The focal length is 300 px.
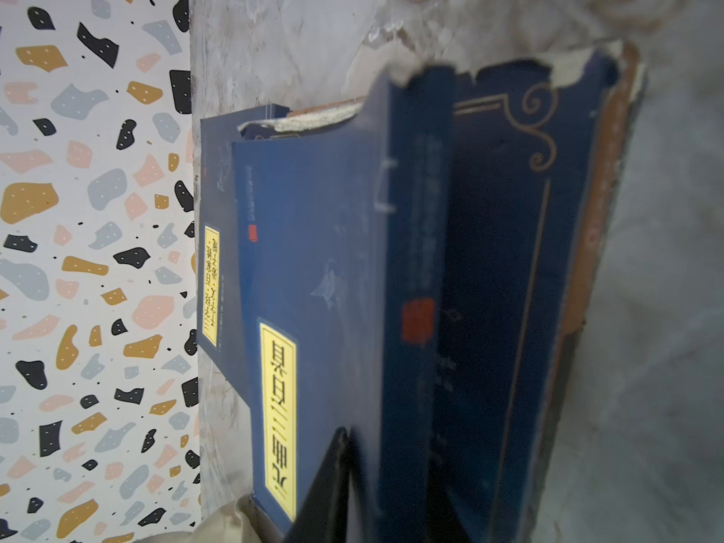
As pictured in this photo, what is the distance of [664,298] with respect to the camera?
78 millimetres

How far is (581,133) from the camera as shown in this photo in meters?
0.059

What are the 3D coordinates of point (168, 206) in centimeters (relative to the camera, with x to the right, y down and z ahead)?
(-31.2, -9.8, 50.9)

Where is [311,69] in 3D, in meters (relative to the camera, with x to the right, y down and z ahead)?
(-0.032, -0.122, 0.199)

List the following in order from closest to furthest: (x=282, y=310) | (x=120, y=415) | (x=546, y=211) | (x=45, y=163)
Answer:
(x=546, y=211) → (x=282, y=310) → (x=45, y=163) → (x=120, y=415)

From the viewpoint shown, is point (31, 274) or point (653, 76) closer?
point (653, 76)

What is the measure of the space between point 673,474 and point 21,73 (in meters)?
0.642

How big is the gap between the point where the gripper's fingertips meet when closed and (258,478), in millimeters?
116

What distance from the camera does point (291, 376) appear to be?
12.7 centimetres

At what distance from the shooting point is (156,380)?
56.9cm

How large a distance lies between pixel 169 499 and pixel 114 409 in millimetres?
238

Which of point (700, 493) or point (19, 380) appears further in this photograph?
point (19, 380)

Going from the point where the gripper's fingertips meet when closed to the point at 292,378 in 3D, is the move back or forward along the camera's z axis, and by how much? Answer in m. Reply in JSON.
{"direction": "forward", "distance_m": 0.031}

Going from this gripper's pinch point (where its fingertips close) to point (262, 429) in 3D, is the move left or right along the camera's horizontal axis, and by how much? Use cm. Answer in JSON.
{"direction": "left", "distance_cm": 5.7}

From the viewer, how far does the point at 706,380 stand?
7.3cm

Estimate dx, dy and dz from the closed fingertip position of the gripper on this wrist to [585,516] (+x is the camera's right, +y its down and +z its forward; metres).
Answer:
(0.068, 0.025, 0.001)

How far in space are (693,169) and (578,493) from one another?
0.096m

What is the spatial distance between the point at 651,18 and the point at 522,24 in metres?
0.034

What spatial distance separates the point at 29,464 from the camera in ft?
1.610

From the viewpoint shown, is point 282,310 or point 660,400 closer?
point 660,400

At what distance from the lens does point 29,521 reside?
0.509m

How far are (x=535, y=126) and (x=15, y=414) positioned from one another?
0.708m

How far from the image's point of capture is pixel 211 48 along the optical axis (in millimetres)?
363

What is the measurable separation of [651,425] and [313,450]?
109 millimetres

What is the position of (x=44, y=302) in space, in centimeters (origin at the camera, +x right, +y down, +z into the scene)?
(-44.8, 4.0, 45.2)

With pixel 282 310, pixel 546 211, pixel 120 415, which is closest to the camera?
pixel 546 211

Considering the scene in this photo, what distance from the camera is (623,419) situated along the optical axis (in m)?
0.087
